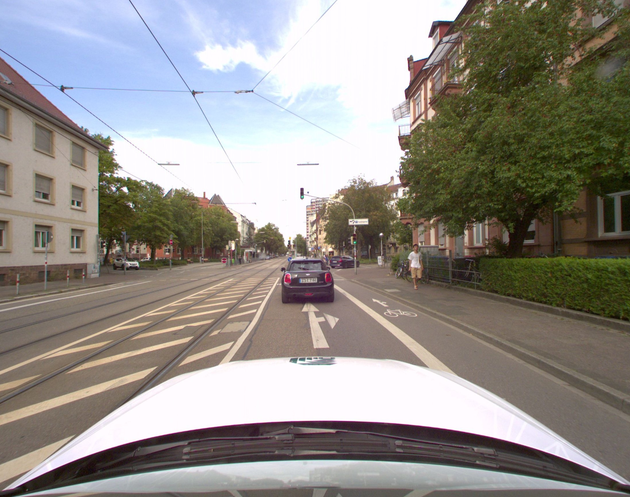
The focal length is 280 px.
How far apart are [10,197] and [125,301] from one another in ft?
38.4

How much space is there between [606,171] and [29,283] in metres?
24.3

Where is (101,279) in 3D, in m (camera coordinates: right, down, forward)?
(-16.04, 2.26, 20.51)

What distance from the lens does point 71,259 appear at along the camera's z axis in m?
18.8

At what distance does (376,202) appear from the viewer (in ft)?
143

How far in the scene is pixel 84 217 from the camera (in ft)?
66.0

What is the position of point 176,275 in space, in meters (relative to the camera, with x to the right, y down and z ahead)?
(-12.11, 2.38, 24.09)

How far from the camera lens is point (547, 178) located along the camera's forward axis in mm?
5723

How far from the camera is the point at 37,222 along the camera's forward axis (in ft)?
53.5

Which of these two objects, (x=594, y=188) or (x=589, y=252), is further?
(x=589, y=252)

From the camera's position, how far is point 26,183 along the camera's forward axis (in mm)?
15685

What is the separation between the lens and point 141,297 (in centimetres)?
1100

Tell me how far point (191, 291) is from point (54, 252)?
12.2 meters

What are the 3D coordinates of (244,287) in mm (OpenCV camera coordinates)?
(-3481, 1918, 13616)

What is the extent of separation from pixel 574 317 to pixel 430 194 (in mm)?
5166

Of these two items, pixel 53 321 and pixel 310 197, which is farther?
pixel 310 197

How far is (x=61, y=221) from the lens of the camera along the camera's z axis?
18.0 metres

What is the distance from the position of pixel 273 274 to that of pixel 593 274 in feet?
66.3

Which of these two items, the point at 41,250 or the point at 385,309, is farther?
the point at 41,250

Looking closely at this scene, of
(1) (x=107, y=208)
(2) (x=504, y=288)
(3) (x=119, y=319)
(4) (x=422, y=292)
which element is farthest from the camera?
(1) (x=107, y=208)

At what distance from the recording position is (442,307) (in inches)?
291

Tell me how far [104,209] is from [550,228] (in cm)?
3359

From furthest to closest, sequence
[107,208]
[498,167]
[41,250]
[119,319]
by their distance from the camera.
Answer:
[107,208] > [41,250] > [119,319] > [498,167]
